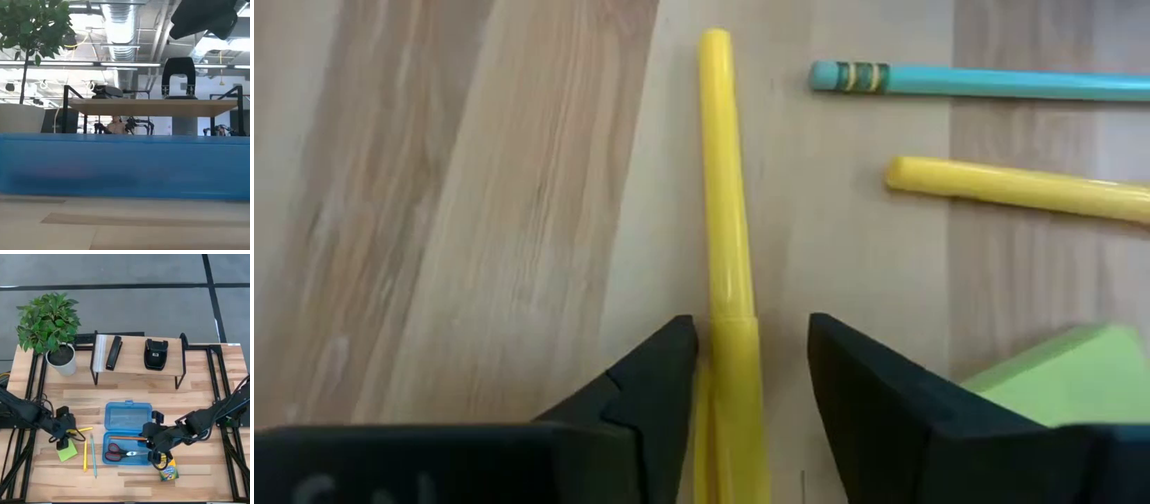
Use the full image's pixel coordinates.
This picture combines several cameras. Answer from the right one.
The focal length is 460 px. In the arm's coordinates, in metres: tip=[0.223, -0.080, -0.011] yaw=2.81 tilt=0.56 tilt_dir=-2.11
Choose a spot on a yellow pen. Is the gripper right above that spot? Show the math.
Yellow pen: at (723, 210)
Spot straight below the gripper: (748, 336)
Gap right in the image: about -0.005 m
Gap up in the image: about 0.031 m
Image right, in the arm's axes = (cos(yaw), sin(yaw)) = (cos(2.81), sin(2.81)) = (-0.946, 0.326)
Image up, in the arm's axes = (-sin(yaw), cos(yaw)) = (-0.326, -0.946)
Move = gap right * image right + gap up * image up = -0.005 * (-0.946, 0.326) + 0.031 * (-0.326, -0.946) = (-0.005, -0.031) m
Target = tip + move = (0.223, -0.080) + (-0.005, -0.031) = (0.218, -0.111) m
Distance to move = sqrt((-0.005)^2 + (-0.031)^2) = 0.031 m
Lined up (within 0.02 m)? 0.031 >= 0.02, so no
